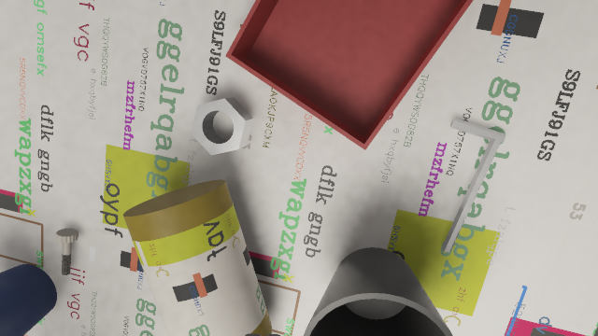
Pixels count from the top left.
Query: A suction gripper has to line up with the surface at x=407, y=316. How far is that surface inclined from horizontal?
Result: 81 deg
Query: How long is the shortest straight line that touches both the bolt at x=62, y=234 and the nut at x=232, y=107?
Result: 5.1 in
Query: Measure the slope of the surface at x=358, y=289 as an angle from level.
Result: 82 deg
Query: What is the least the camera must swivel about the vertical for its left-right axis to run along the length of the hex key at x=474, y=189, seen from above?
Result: 73 deg
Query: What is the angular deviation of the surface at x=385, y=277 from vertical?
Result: 9 deg
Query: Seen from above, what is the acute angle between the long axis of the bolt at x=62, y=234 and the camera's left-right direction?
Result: 79 deg
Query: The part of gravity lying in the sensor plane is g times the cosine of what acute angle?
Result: 74 deg
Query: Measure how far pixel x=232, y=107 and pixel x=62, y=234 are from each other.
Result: 6.6 in
